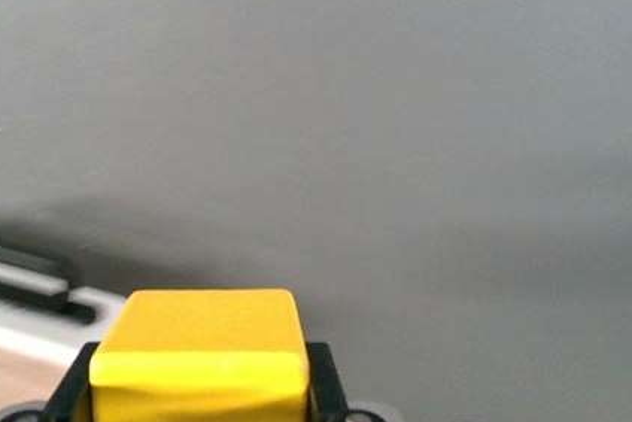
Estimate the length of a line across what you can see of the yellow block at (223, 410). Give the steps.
True size ~ 4.7 cm
Edges: (94, 410), (306, 410)
Apparent size = 306 - 94 = 212 px
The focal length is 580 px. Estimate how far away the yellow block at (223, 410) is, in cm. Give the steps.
Depth = focal length * true size / apparent size = 580 * 4.7 / 212 = 12.9 cm
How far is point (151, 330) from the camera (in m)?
0.139
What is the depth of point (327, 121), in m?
0.468
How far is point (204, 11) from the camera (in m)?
0.459
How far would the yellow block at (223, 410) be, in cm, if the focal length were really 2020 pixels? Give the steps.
Depth = focal length * true size / apparent size = 2020 * 4.7 / 212 = 44.8 cm
